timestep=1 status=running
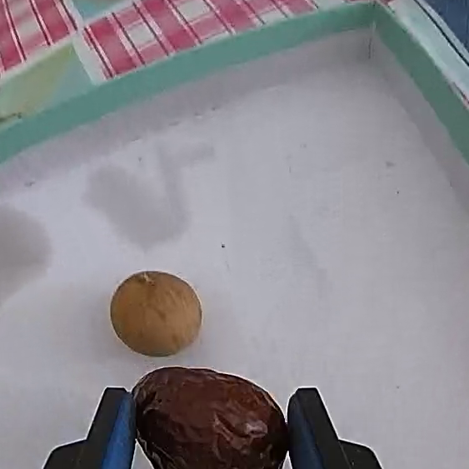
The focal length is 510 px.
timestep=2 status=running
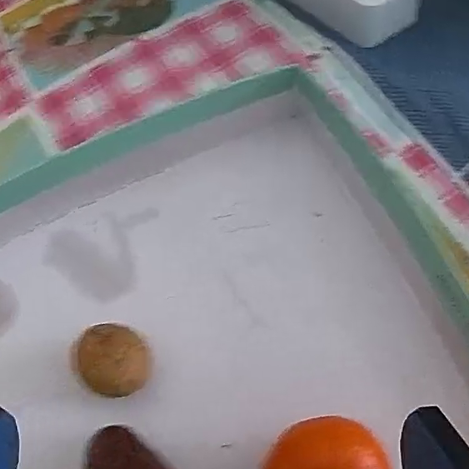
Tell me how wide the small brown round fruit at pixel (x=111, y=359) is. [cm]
roughly 2.7 cm
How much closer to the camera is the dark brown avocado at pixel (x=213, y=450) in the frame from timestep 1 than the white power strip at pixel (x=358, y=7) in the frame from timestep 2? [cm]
11.1 cm
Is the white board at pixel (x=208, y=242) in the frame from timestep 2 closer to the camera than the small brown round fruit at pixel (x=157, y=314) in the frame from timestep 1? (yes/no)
no
